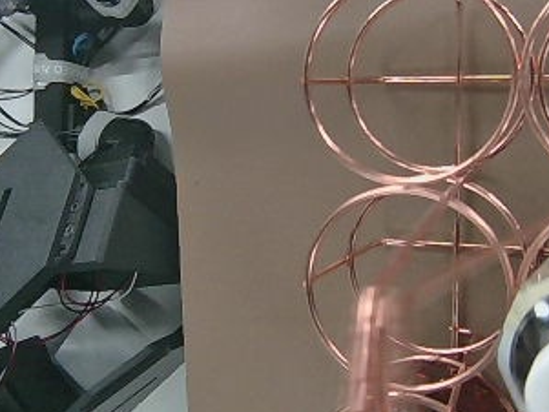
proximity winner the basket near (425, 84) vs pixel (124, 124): basket near (425, 84)
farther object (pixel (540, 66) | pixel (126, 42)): pixel (126, 42)
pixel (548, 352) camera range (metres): 0.27
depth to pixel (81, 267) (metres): 0.49
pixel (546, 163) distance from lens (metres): 0.43
